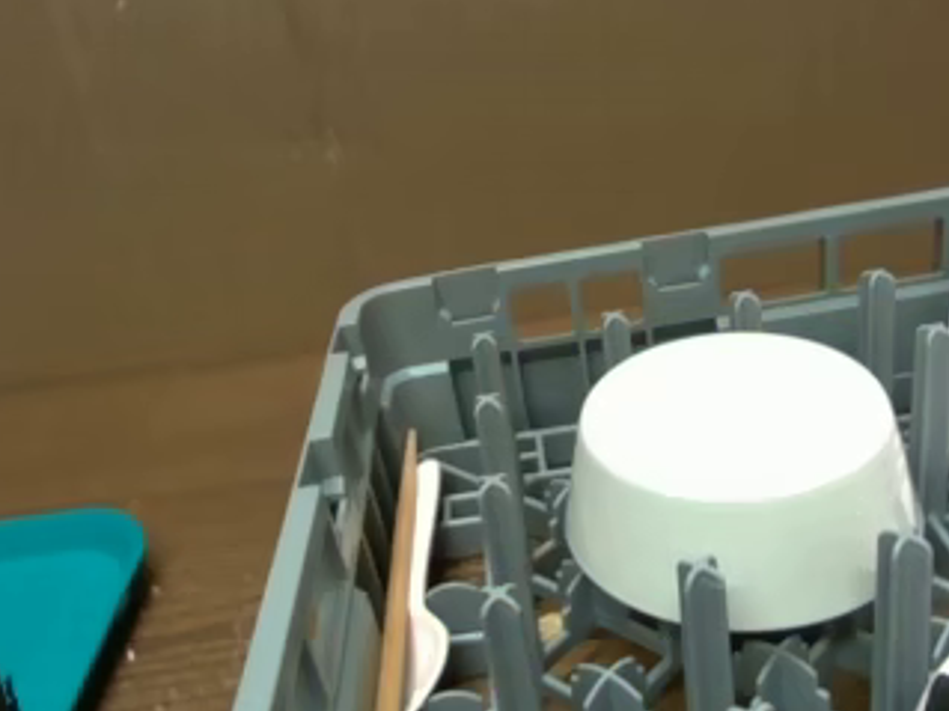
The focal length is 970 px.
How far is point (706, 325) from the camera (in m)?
0.44
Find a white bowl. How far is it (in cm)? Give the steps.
Pixel: (736, 444)
Endpoints: (572, 481), (908, 481)
Size in the image = 908 - 572 = 336 px
Physical size ≈ 10.2 cm
Distance = focal length · physical size / size in the image = 970 · 10.2 / 336 = 29.4 cm
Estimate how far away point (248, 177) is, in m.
0.60
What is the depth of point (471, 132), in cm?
57.5
